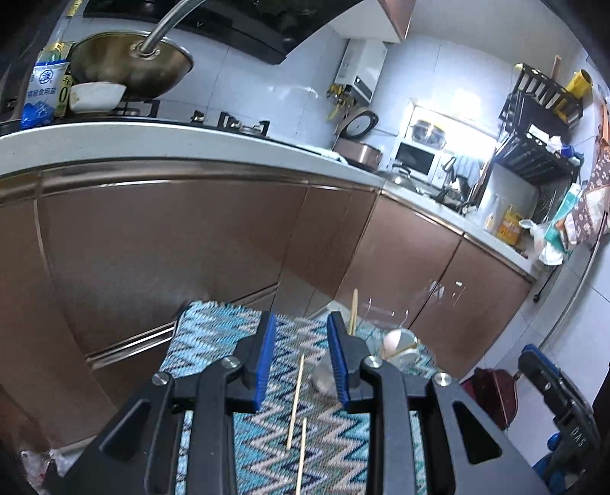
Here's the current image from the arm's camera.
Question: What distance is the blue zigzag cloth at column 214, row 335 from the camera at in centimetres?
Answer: 40.3

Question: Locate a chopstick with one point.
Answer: column 353, row 310

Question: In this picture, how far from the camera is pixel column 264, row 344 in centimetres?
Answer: 8.8

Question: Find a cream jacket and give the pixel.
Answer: Cream jacket not visible.

